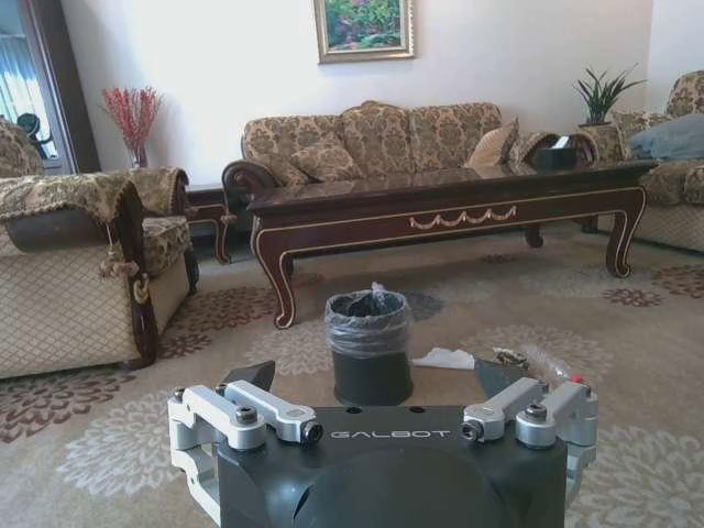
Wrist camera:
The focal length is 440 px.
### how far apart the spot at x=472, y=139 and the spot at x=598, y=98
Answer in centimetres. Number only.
119.5

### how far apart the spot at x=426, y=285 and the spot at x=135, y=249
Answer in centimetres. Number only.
127.9

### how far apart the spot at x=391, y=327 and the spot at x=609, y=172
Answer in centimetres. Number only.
129.8

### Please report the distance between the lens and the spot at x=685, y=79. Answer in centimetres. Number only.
264.1

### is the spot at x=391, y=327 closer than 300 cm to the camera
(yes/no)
Yes

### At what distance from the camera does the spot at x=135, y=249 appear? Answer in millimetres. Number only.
1468

